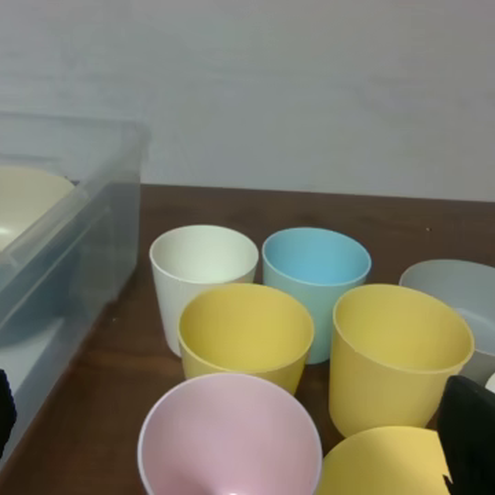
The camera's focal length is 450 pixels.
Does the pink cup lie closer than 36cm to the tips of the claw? Yes.
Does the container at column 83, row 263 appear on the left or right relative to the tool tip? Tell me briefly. Easy: left.
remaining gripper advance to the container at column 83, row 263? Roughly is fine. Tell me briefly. Something like 20cm.
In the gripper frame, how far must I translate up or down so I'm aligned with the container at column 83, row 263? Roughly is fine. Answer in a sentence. Move the gripper 7cm down.
